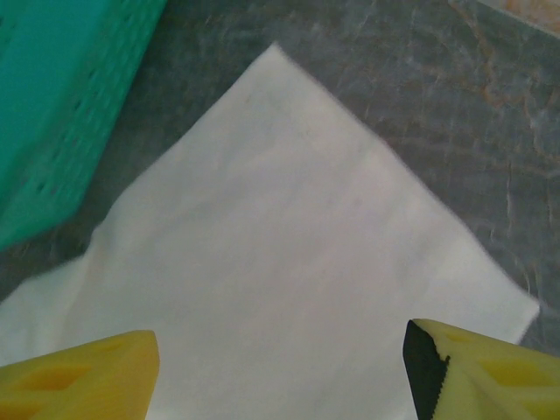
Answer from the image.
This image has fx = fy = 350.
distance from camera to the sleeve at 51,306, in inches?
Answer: Looks like 6.6 inches.
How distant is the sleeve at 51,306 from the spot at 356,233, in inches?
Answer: 6.2 inches
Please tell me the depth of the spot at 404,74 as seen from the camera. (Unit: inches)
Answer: About 7.4 inches.
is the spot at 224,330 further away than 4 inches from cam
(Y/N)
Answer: Y
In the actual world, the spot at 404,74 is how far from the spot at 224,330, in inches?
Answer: That's roughly 6.5 inches.
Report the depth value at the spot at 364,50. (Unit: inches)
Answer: I'd estimate 7.4 inches.
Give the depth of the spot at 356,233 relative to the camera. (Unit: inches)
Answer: I'd say 7.0 inches.
